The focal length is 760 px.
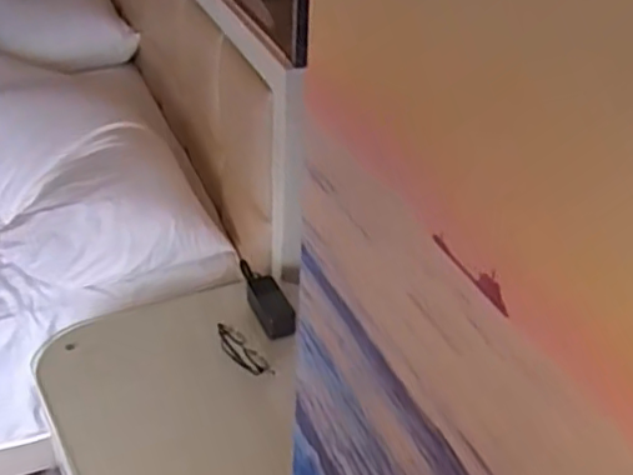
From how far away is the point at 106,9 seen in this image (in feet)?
7.718

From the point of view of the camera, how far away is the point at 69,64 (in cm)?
226.7

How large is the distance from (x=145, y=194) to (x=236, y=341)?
397 millimetres

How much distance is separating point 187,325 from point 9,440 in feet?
1.616

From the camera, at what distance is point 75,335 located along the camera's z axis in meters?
1.310

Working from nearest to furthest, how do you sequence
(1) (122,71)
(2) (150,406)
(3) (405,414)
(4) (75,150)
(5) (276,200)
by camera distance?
1. (3) (405,414)
2. (2) (150,406)
3. (5) (276,200)
4. (4) (75,150)
5. (1) (122,71)

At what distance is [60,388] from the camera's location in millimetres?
1247

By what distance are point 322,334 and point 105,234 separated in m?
0.907

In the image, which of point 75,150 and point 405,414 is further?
point 75,150

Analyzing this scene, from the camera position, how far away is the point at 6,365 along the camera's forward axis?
144.5cm

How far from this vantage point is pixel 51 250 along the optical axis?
1439 millimetres

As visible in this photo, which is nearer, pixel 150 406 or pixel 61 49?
pixel 150 406

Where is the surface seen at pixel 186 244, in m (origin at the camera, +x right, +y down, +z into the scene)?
(-0.258, 0.014, 1.509)

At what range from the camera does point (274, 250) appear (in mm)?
1433

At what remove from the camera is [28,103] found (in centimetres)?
182.1

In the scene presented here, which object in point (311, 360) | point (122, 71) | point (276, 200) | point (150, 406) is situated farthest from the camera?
point (122, 71)

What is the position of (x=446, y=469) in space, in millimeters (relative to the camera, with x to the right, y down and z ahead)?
(86, 154, 500)

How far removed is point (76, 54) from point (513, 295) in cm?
203.8

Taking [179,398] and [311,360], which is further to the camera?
[179,398]

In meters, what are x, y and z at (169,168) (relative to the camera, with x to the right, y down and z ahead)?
(-0.300, -0.141, 1.549)

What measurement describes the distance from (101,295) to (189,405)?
14.43 inches

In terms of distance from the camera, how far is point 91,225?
145.4 cm

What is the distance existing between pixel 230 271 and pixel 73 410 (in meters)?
0.413
